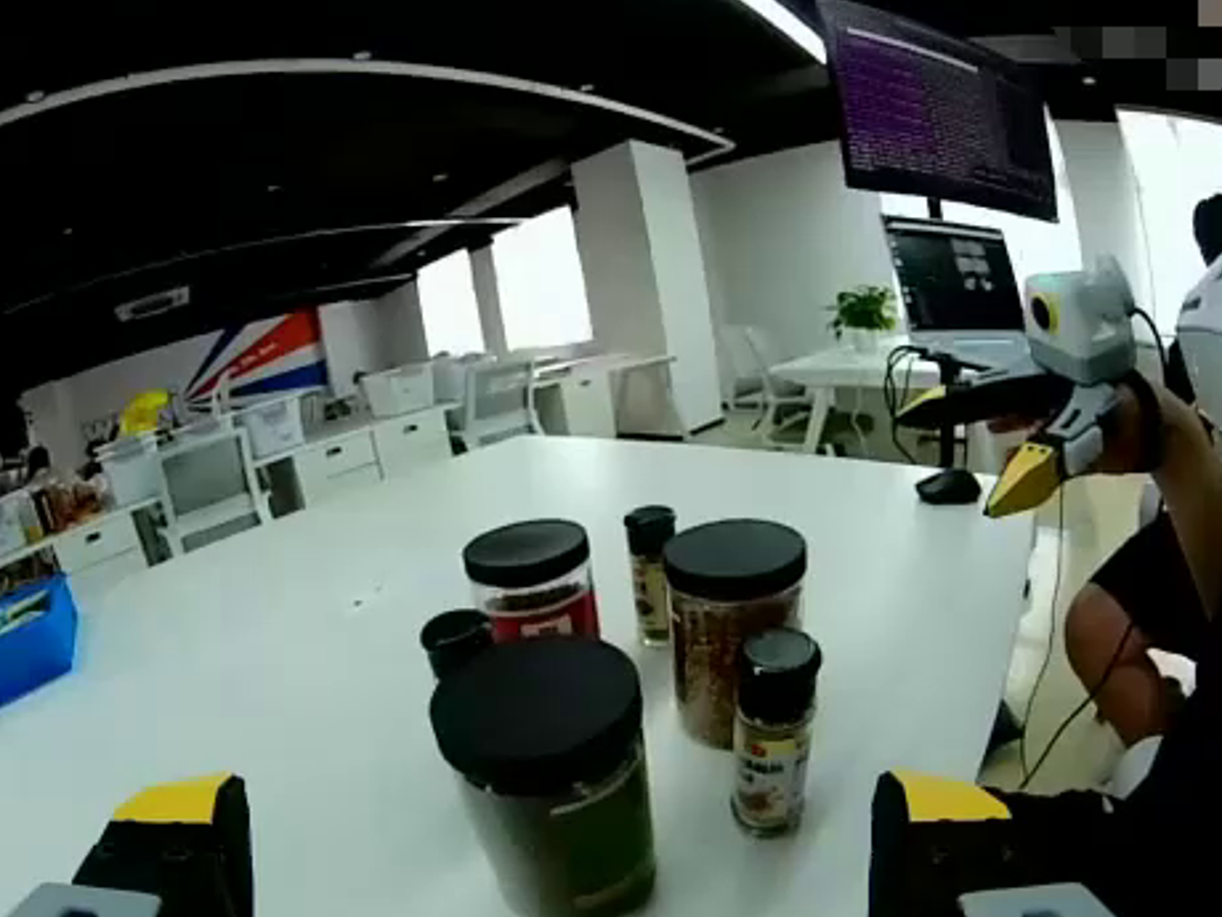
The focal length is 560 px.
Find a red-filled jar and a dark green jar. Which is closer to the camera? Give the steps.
Red-filled jar: at (529, 570), depth ≈ 33.8 cm
Dark green jar: at (535, 718), depth ≈ 19.6 cm
Comparison: 19.6 < 33.8
Closer: dark green jar
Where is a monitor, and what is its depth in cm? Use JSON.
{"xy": [944, 120], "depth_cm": 62.0}
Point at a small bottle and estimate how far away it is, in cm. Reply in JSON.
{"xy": [779, 657], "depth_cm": 22.4}
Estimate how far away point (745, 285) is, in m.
4.839
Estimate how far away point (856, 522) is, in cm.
60.0
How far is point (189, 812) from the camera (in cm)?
7.7
